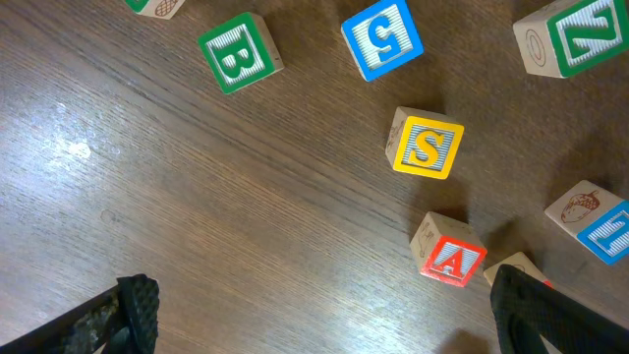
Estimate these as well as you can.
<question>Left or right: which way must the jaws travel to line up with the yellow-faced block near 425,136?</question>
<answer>right</answer>
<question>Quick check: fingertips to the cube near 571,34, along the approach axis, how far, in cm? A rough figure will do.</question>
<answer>9</answer>
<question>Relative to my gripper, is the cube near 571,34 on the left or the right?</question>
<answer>right</answer>
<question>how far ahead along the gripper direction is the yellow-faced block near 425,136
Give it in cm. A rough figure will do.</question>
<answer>9</answer>
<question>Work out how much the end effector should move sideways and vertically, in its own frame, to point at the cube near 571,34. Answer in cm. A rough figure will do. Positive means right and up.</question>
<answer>(12, 7)</answer>
